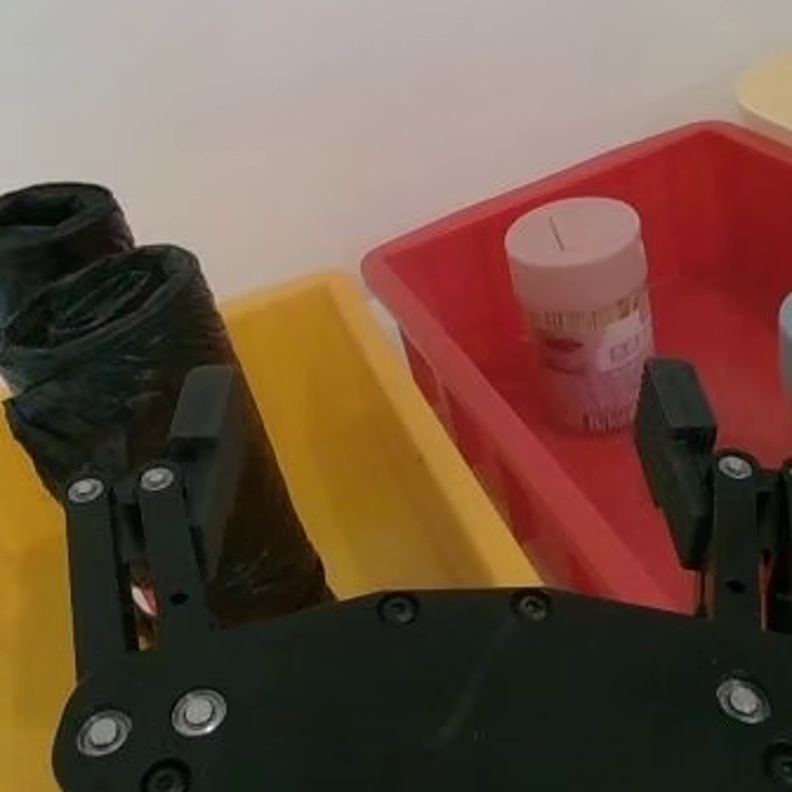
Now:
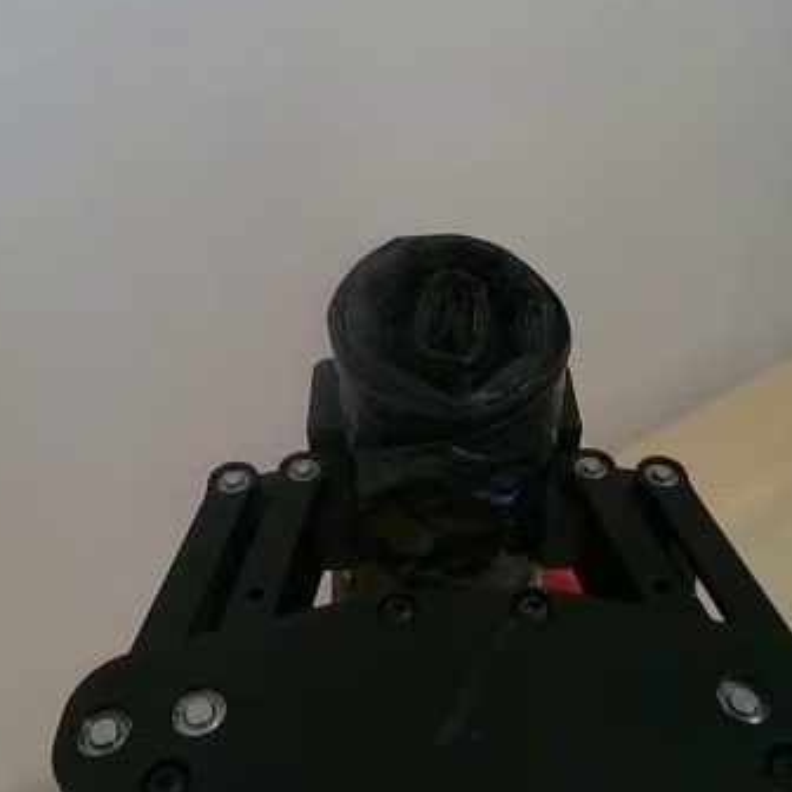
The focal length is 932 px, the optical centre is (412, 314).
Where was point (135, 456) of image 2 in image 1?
[280, 16]
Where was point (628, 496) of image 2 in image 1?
on the gripper
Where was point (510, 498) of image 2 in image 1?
moved
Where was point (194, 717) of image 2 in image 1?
on the gripper
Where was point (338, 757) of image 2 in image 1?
on the gripper
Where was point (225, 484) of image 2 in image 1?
on the gripper
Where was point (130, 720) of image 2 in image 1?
on the gripper
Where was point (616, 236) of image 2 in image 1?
out of view
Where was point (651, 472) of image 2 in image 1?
on the gripper
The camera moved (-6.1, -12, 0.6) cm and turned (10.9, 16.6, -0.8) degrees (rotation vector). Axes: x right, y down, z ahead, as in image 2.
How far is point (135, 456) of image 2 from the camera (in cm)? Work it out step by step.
In image 1: (280, 16)
Lens distortion: small
With the camera's turn undone = (280, 16) rotated by (-10.9, -16.6, 0.8) degrees = (-1, 183)
Disparity in y = 183 − 456 = -273 px
Pixels from centre = 183 − 314 = -131 px
Depth = (focal length × move down − pixels from centre × move ahead) ÷ disparity = (932 × (-12) − (-131) × 0.6) ÷ (-273) = (-11184 − (-78.6)) ÷ (-273) = -11105.4 ÷ (-273) = 40.7 cm
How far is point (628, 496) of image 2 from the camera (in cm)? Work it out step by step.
In image 1: it moves with the camera, so can't triangulate
Depth by eye ≈ 15.4 cm
